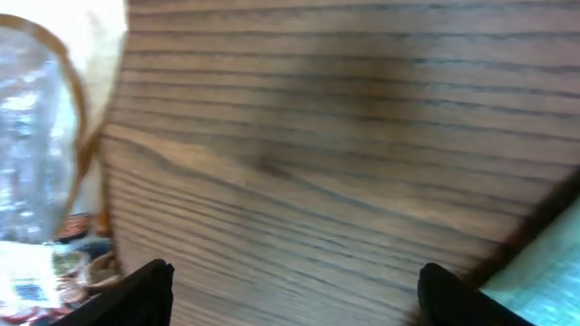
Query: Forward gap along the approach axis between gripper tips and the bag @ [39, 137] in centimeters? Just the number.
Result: 5.1
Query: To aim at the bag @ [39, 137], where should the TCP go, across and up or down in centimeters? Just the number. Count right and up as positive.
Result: (-11.2, 2.7)
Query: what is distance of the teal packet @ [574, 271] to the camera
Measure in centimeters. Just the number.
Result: 9.3
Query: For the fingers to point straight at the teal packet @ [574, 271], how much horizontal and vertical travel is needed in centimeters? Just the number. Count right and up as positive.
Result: (8.2, 0.3)
